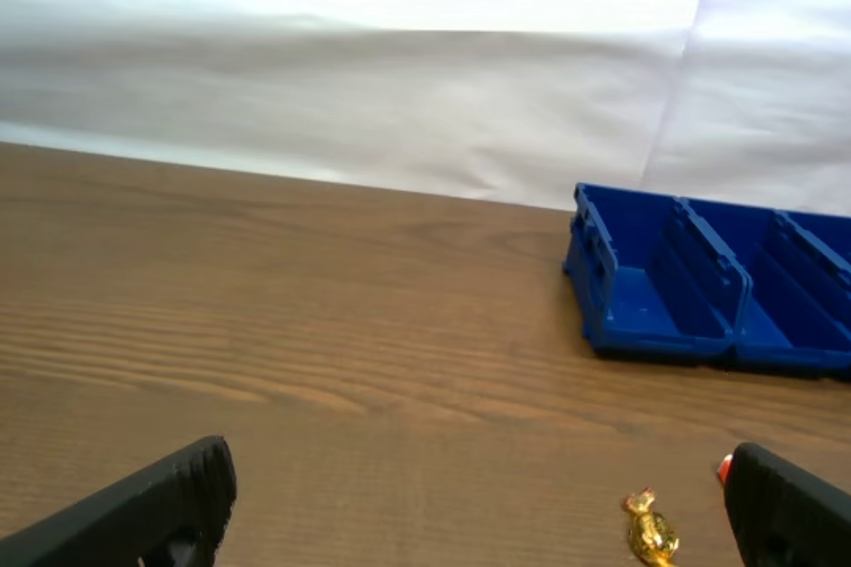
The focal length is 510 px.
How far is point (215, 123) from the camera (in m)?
0.565
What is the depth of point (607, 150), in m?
0.572
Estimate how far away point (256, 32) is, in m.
0.514
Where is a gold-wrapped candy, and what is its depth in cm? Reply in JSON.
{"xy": [654, 541], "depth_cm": 25.8}
